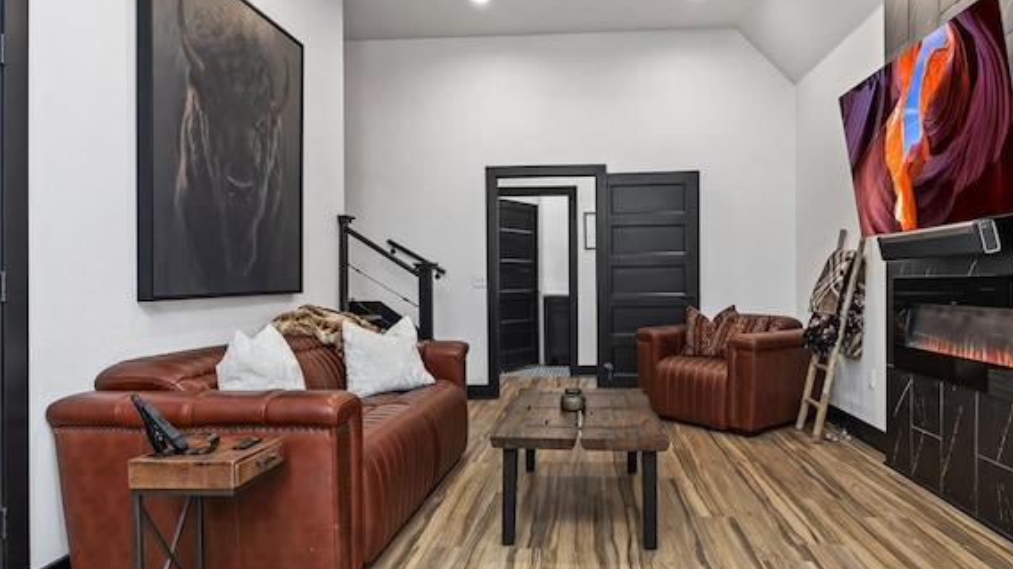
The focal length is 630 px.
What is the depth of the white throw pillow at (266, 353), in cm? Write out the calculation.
Endpoints: (215, 370), (302, 371)
Physical size ≈ 37.2 cm
Apparent size = √((302 - 215)² + (371 - 370)²) = 87 px
Depth = focal length · physical size / apparent size = 630 · 37.2 / 87 = 269.4 cm
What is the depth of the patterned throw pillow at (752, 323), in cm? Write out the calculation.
Endpoints: (732, 325), (772, 321)
Physical size ≈ 32.3 cm
Apparent size = √((772 - 732)² + (325 - 321)²) = 40 px
Depth = focal length · physical size / apparent size = 630 · 32.3 / 40 = 508.7 cm
